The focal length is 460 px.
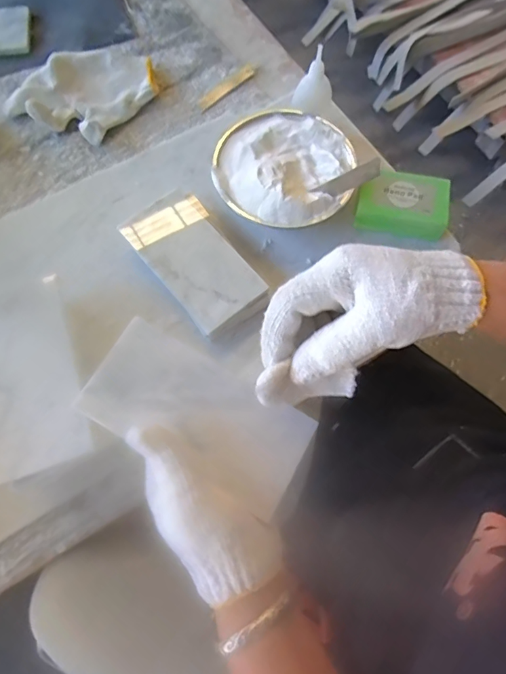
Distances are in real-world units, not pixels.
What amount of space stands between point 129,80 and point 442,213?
1.335ft

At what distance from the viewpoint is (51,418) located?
1.121 ft

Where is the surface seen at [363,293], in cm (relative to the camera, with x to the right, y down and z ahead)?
(6.7, -2.6, 27.4)

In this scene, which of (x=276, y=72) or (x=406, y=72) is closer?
(x=276, y=72)

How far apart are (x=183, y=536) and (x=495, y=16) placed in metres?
2.10

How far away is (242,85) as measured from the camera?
583mm

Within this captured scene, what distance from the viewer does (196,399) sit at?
315 mm

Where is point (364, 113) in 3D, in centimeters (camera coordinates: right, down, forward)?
(44.4, -89.0, 181.6)

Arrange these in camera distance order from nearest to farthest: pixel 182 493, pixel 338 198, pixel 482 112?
pixel 182 493 → pixel 338 198 → pixel 482 112

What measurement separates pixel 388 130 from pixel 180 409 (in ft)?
6.03

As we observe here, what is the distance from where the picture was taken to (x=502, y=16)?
5.463ft

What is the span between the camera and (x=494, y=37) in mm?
1652

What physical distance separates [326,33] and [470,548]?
1.85 metres

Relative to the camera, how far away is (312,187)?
1.567 ft

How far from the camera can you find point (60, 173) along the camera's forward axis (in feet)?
1.74

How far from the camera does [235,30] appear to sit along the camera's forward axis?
24.44 inches

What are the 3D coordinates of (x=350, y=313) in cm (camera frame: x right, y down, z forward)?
(5.9, -1.4, 27.8)

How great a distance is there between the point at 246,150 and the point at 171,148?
0.09 metres

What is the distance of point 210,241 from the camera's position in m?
0.46

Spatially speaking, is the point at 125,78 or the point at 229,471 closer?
the point at 229,471

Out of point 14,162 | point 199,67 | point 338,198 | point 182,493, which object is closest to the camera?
point 182,493

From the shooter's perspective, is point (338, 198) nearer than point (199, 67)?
Yes

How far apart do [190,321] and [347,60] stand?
1.67 meters
